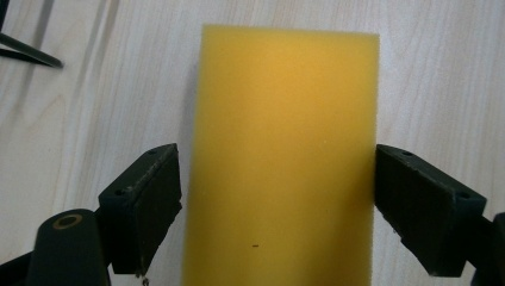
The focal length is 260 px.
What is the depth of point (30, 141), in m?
0.13
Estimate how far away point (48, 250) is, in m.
0.05
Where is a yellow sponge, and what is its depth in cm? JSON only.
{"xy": [281, 199], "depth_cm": 9.1}
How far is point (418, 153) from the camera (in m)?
0.13
